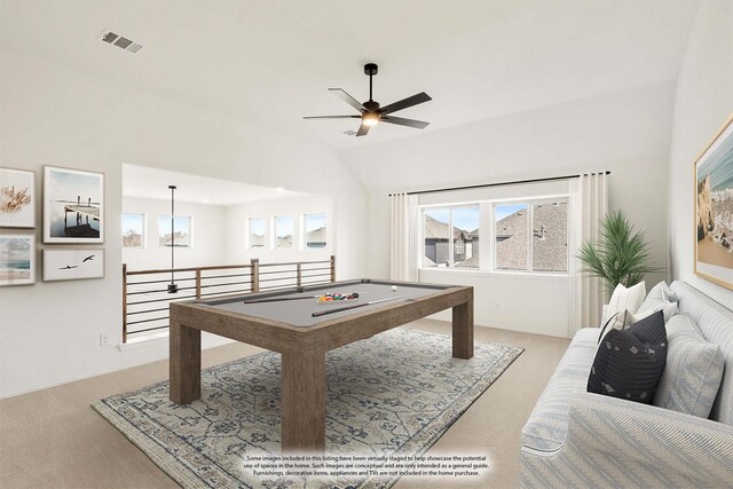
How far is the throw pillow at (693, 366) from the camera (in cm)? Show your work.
Endpoints: (687, 316), (672, 410)
True span ≈ 35.1 cm
Span in pixels = √((687 - 672)² + (410 - 316)²) = 95 px
Focal length ≈ 360 px
Distance = focal length · true span / span in pixels = 360 · 35.1 / 95 = 133.0 cm
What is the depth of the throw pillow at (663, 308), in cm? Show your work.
Endpoints: (630, 314), (675, 314)
True span ≈ 25.5 cm
Span in pixels = 675 - 630 = 45 px
Distance = focal length · true span / span in pixels = 360 · 25.5 / 45 = 204.0 cm
